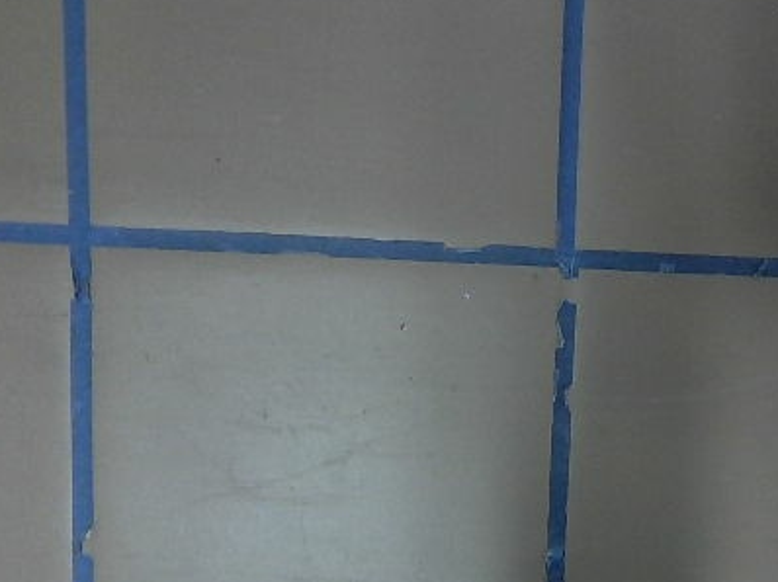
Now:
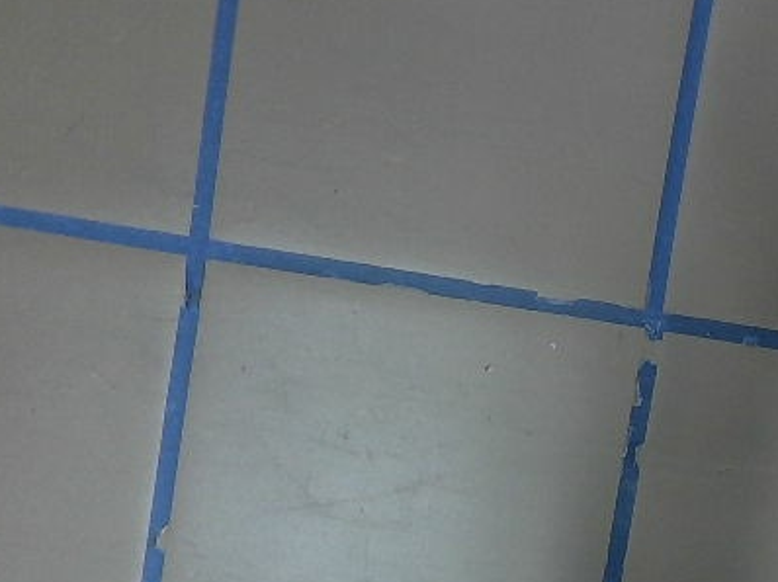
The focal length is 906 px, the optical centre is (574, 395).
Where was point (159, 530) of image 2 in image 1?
[83, 534]
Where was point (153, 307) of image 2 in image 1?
[41, 304]
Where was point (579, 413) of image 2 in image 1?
[503, 362]
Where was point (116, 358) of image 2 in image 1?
[10, 362]
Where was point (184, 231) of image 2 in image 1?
[63, 220]
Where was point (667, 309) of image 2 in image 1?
[579, 245]
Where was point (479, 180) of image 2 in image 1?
[368, 133]
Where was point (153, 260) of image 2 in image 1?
[34, 254]
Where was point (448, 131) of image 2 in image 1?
[329, 85]
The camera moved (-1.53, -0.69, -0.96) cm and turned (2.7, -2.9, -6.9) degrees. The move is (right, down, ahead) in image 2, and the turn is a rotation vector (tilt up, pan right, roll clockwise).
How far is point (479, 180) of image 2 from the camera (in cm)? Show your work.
Match in image 1: (368, 133)
Lens distortion: small
Corrected for the turn = (368, 133) rotated by (-2.7, 2.9, 6.9) degrees = (447, 161)
Disparity in x = 447 - 479 = -32 px
Pixels from centre = 447 - 574 = -127 px
Depth = (focal length * move right - pixels from centre * move ahead) / disparity = (906 * (-1.53) - (-127) * (-0.96)) / (-32) = (-1386.18 - 121.92) / (-32) = -1508.1 / (-32) = 47.1 cm
